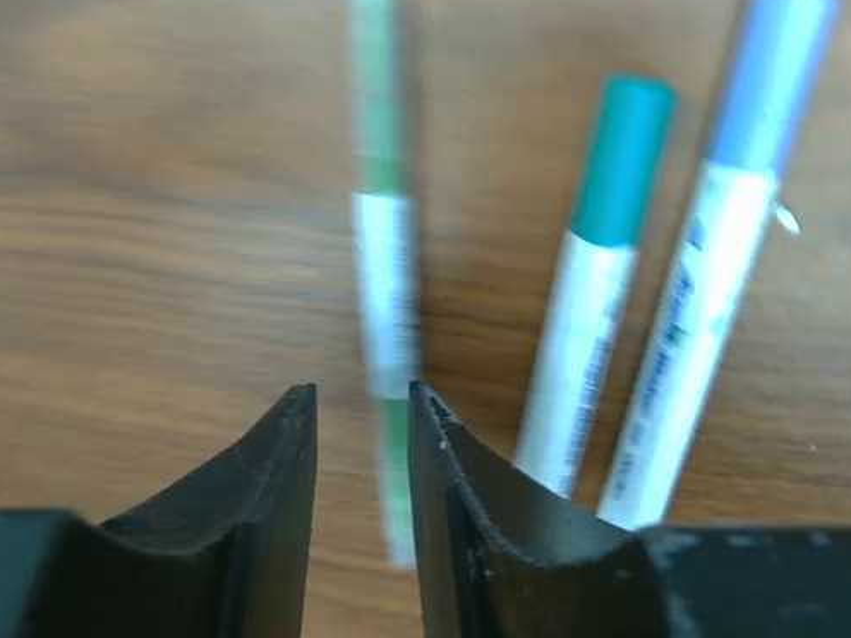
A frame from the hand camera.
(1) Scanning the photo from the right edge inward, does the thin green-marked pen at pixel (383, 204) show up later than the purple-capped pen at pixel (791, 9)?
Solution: yes
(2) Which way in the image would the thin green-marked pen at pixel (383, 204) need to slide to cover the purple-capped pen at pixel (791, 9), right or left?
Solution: right
